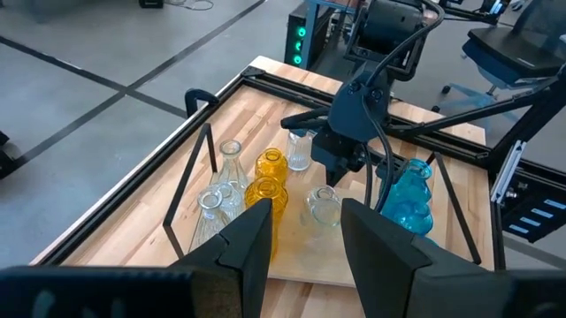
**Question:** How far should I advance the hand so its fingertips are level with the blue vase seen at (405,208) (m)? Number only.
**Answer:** 0.329

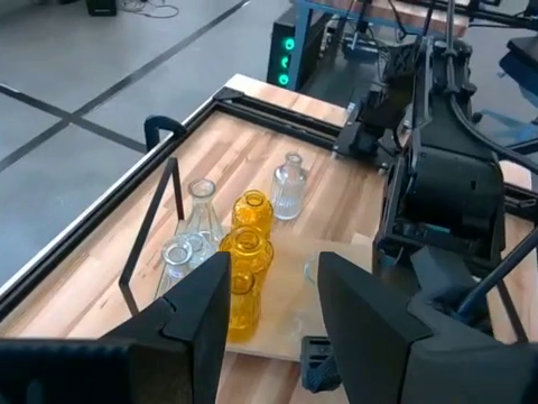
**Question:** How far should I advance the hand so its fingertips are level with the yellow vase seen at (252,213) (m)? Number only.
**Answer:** 0.380

